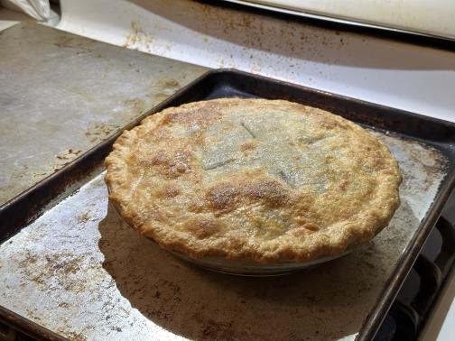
Operator: Judging from the image, how far is pixel (114,177) from the pie located at (252,179)?
A: 4.9in
B: 7.1in
Robot: A
Operator: What's the distance from my viewpoint to the pie located at (252,179)?
A: 15.8in
B: 4.7in
C: 28.9in
D: 8.7in
Robot: C
Operator: distance from pixel (203,197) to pixel (70,238)?
A: 7.6in
B: 5.3in
C: 10.8in
D: 15.5in
Robot: B
Operator: For this image, determine the depth of pixel (203,197).
A: 28.3in
B: 14.0in
Robot: A
Operator: please estimate depth for pixel (282,264)
A: 26.9in
B: 109.2in
C: 54.2in
D: 220.0in
Robot: A
Operator: Quick one: depth of pixel (70,238)?
A: 7.9in
B: 15.4in
C: 30.0in
Robot: C
Operator: Give the depth of pixel (114,177) relative to the camera.
A: 19.3in
B: 45.6in
C: 29.6in
D: 12.5in
Robot: C
